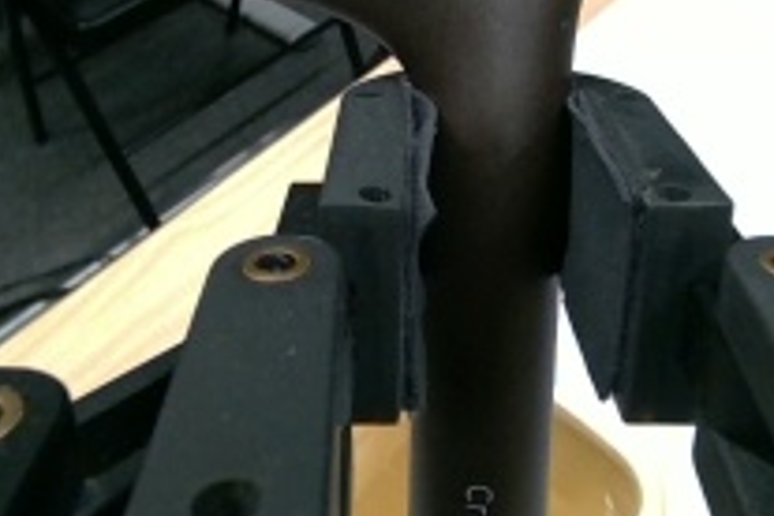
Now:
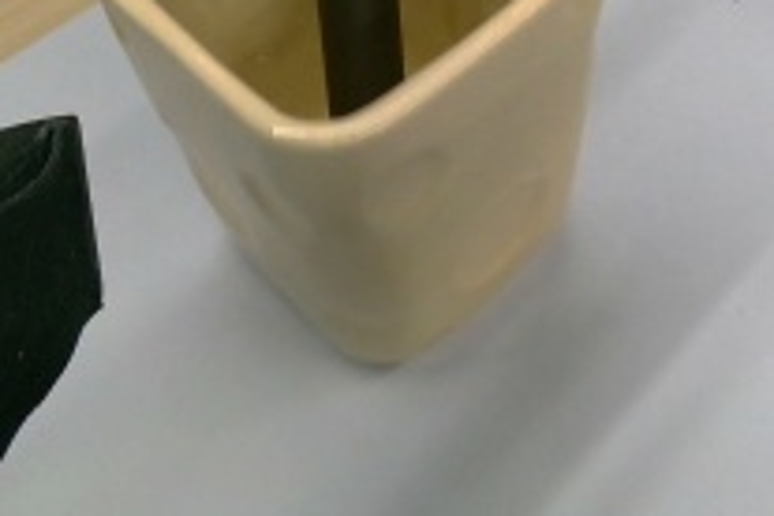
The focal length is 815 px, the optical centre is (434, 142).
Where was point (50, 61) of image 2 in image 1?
hidden
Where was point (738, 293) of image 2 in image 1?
out of view
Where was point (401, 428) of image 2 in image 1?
out of view
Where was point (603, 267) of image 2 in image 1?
out of view
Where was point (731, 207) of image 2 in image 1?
out of view
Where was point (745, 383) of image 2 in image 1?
out of view
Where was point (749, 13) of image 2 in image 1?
hidden
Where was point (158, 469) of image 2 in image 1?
out of view
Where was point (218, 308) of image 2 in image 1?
out of view
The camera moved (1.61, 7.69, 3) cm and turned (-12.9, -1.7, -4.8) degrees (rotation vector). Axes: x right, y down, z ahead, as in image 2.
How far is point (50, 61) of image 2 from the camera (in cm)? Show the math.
Same point in image 1: hidden, so can't triangulate
Depth: about 28.7 cm
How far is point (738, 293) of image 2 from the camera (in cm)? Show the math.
Same point in image 1: out of view, so can't triangulate
Depth: about 22.3 cm
